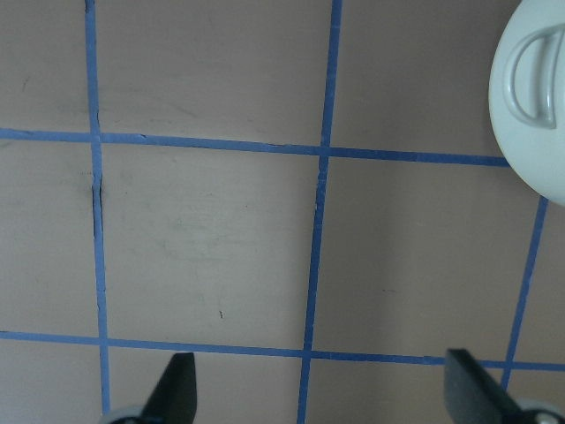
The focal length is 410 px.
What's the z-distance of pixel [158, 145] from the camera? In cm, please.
The depth is 42.8 cm.
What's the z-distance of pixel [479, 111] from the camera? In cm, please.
The depth is 41.8 cm.
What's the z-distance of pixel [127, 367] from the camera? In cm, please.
The depth is 49.0 cm.
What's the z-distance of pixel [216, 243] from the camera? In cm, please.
The depth is 45.3 cm.
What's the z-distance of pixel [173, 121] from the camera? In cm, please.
The depth is 42.3 cm.
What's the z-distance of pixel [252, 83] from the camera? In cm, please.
The depth is 41.3 cm.
